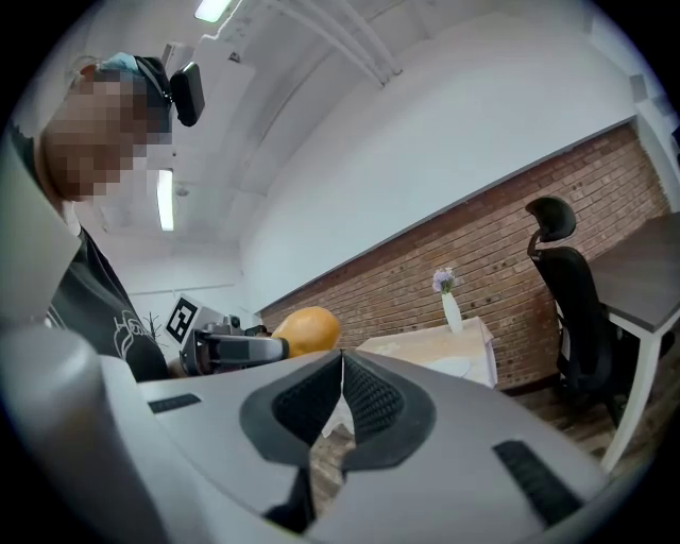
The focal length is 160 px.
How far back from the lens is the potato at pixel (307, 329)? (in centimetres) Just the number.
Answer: 18
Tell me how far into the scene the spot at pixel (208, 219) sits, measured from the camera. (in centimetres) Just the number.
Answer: 250
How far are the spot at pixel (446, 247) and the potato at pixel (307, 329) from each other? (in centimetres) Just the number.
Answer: 114
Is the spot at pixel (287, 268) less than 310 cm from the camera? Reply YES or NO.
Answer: YES.
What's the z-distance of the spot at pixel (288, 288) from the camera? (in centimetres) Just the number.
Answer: 206
